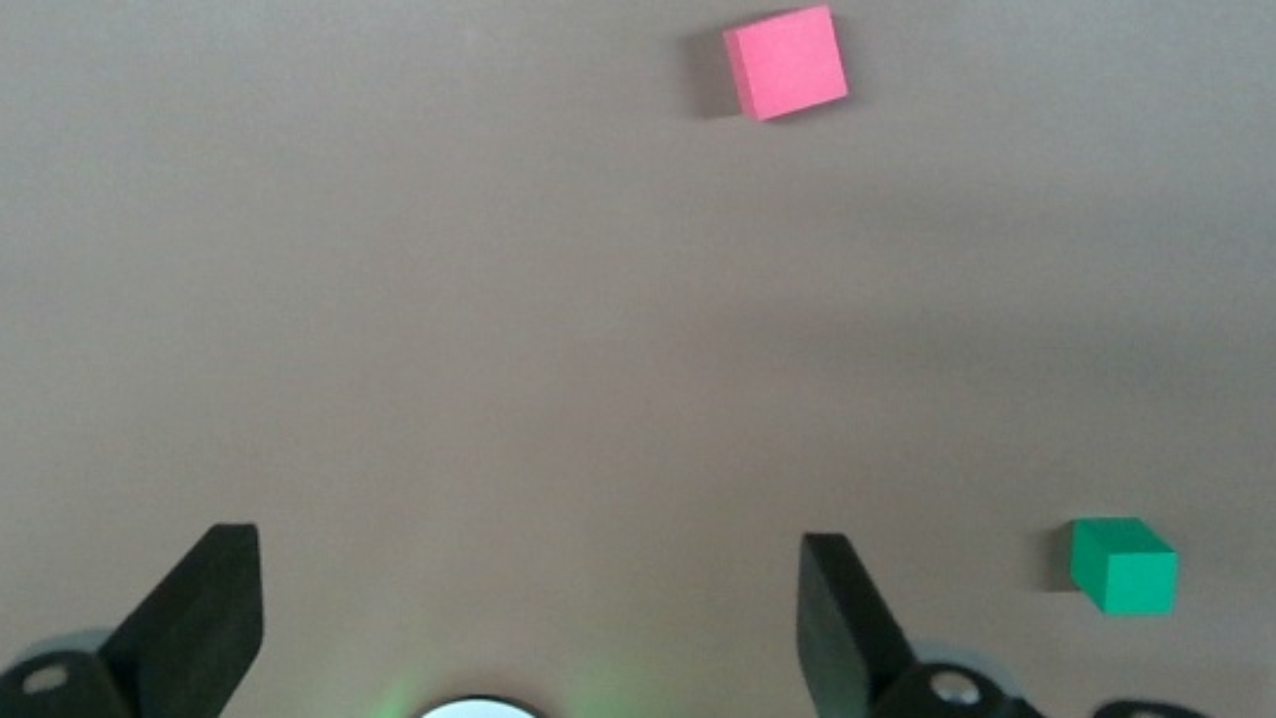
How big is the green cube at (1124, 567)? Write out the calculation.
Actual span: about 6.9 cm
Edges: (1124, 518), (1124, 612)
Span in pixels = 612 - 518 = 94 px
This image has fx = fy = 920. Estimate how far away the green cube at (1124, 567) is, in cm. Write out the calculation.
Depth = focal length * actual span / span in pixels = 920 * 6.9 / 94 = 67.5 cm
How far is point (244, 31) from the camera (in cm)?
63.6
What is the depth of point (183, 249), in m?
0.669
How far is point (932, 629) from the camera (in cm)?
72.1
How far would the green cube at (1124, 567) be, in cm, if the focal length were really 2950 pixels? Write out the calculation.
Depth = focal length * actual span / span in pixels = 2950 * 6.9 / 94 = 216.5 cm
